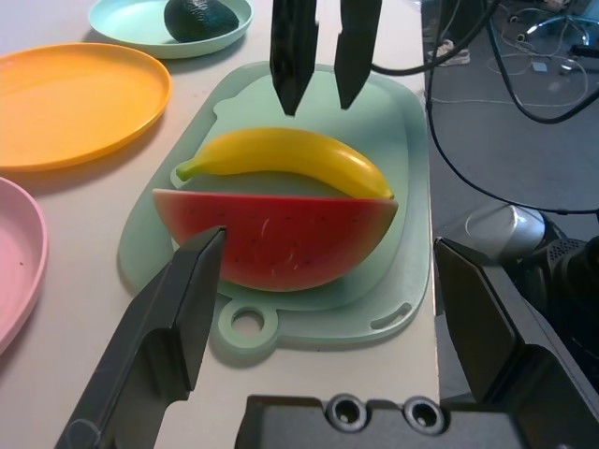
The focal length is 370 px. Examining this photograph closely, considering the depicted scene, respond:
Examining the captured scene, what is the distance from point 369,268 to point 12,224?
241mm

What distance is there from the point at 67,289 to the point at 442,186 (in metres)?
1.52

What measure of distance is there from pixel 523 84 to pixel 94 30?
2.35 meters

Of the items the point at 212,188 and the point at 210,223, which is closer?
the point at 210,223

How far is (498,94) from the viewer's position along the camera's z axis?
2055mm

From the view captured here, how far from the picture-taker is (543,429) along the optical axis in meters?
0.07

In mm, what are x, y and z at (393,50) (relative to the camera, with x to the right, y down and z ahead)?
(125, -234, 485)

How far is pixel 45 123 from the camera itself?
0.33 m

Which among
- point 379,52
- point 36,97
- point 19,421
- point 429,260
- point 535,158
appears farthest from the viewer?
point 535,158

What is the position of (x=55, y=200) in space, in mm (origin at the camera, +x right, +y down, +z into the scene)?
(-184, -20, 277)

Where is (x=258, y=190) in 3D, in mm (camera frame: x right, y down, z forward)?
(-32, -28, 289)

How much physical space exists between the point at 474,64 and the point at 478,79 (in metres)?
0.20

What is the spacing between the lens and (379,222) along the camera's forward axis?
0.19 meters

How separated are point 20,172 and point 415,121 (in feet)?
1.16

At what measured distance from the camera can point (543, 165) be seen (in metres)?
1.64

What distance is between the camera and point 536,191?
5.036 feet

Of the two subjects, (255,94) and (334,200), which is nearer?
(334,200)

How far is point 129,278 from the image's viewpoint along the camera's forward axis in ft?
0.76

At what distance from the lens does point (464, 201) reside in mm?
1479

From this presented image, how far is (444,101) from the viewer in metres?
2.01

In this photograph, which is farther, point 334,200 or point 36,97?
point 36,97

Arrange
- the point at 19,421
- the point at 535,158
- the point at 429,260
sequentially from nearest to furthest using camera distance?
the point at 19,421 < the point at 429,260 < the point at 535,158

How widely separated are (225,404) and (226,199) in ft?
0.34
